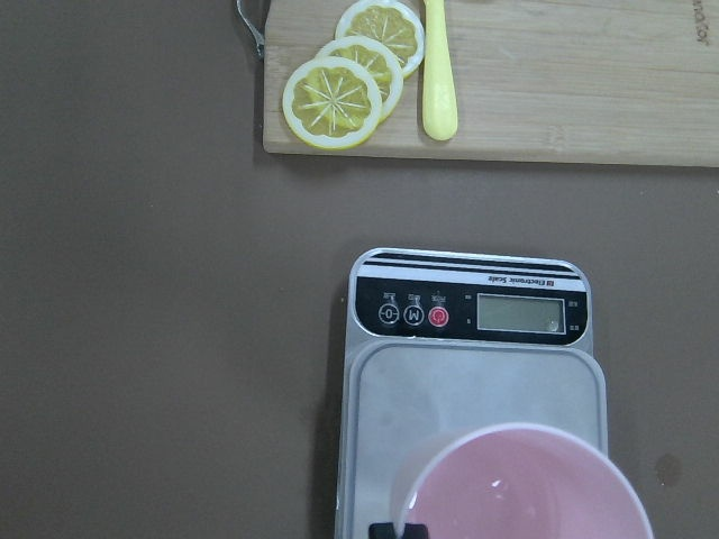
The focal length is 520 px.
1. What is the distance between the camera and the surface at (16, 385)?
11.3 in
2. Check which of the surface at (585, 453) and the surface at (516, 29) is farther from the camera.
The surface at (516, 29)
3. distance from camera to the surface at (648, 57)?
14.2 in
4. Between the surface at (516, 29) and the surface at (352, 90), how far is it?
5.0 in
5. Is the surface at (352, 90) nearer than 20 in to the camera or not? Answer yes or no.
Yes
